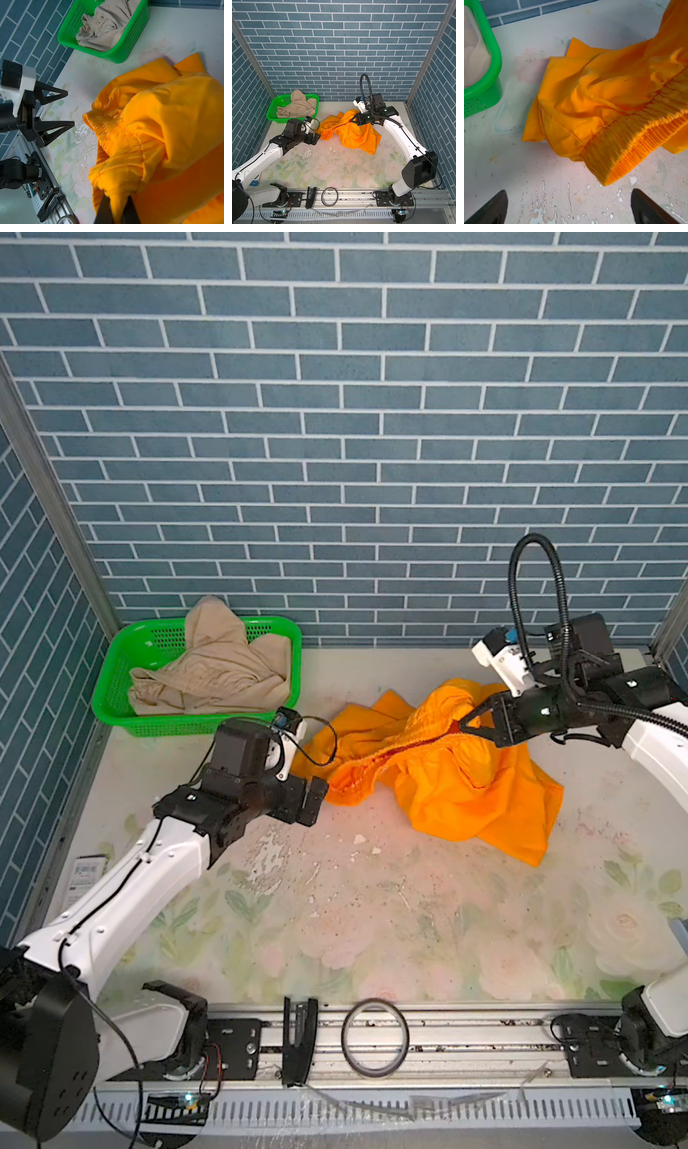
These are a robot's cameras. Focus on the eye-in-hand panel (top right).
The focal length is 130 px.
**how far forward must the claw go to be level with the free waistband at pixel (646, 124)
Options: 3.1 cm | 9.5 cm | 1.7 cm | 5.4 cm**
5.4 cm

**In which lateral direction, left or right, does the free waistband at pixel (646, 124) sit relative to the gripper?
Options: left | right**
right

